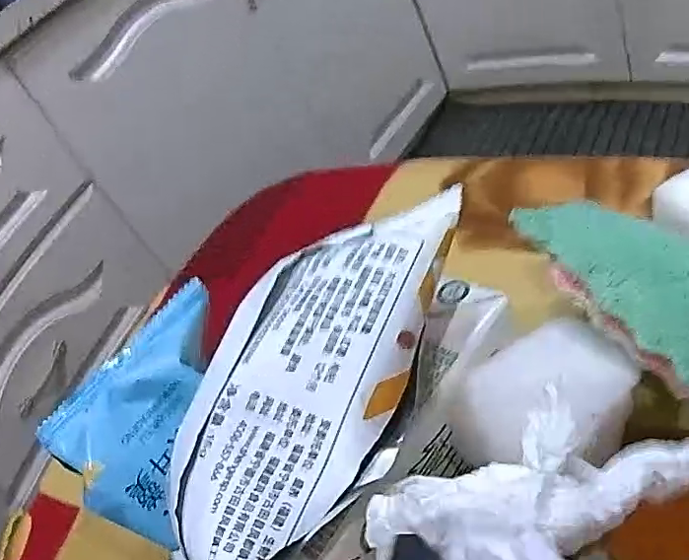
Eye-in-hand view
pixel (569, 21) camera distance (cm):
120
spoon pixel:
not found
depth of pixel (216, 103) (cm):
92
